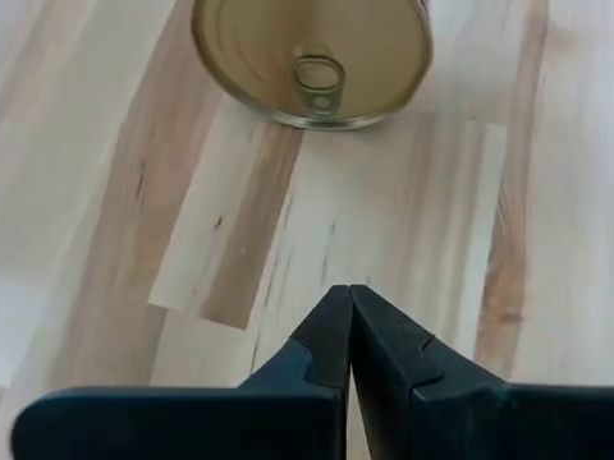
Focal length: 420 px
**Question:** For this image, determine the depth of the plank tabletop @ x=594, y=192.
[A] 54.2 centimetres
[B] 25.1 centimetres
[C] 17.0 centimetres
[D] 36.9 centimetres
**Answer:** [C]

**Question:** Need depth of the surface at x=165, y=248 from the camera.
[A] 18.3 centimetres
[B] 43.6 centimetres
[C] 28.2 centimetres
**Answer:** [A]

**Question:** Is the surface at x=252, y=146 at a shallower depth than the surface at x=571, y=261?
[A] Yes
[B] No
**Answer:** [B]

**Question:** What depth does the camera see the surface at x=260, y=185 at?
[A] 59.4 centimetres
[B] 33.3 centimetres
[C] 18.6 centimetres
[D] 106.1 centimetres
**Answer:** [C]

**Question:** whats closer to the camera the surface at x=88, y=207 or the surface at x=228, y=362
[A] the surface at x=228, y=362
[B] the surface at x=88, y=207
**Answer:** [A]

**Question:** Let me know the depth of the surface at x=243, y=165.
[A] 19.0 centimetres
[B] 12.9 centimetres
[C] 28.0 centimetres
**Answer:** [A]

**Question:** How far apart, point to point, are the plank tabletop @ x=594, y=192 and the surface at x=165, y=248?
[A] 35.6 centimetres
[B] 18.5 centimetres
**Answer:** [B]

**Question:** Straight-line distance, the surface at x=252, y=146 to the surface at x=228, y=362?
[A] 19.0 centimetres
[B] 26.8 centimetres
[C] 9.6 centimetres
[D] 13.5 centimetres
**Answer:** [C]

